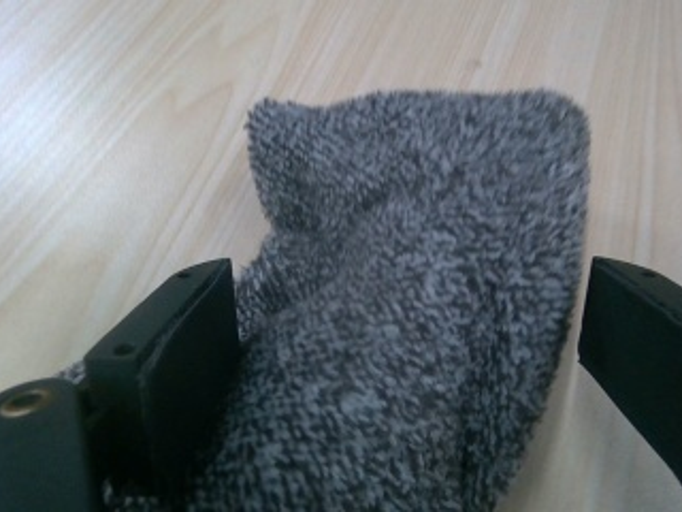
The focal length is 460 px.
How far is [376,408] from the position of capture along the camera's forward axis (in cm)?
7.2

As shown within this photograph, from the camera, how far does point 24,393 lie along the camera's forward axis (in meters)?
0.06

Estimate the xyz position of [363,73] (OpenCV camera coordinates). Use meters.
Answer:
(0.009, -0.071, 0.179)

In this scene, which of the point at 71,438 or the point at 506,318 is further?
the point at 506,318

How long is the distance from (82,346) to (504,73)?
17.2cm

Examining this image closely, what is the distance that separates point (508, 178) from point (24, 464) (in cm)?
8.7

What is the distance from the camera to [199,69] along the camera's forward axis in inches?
7.42

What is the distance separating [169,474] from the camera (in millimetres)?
67

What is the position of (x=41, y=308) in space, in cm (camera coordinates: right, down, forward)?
(-9.2, 1.6, 14.7)

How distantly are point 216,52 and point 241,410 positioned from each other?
16.2 cm

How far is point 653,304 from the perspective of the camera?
7.3 cm

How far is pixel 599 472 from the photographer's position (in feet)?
0.36

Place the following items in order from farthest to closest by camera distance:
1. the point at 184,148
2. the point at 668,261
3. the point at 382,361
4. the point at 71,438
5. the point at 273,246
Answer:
the point at 184,148, the point at 668,261, the point at 273,246, the point at 382,361, the point at 71,438

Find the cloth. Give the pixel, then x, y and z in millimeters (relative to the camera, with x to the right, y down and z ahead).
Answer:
(414,265), at (14, 2, 84)

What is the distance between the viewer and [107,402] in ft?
0.21

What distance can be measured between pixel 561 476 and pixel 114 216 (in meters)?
0.16

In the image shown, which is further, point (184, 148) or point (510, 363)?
point (184, 148)

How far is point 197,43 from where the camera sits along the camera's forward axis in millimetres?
195
